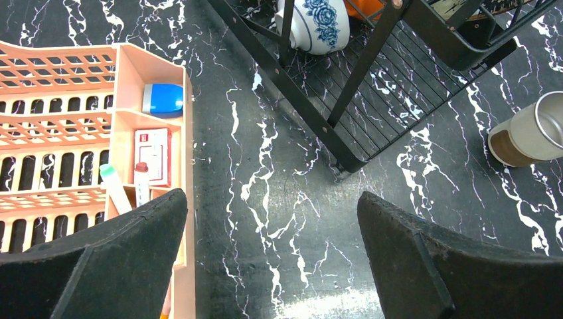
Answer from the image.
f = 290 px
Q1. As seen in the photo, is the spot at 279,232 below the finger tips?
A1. Yes.

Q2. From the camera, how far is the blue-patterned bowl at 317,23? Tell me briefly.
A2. 33.5 centimeters from the camera.

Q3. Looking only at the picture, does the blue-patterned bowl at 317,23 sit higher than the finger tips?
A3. Yes.

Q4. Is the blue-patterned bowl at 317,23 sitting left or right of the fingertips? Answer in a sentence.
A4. I'd say right.

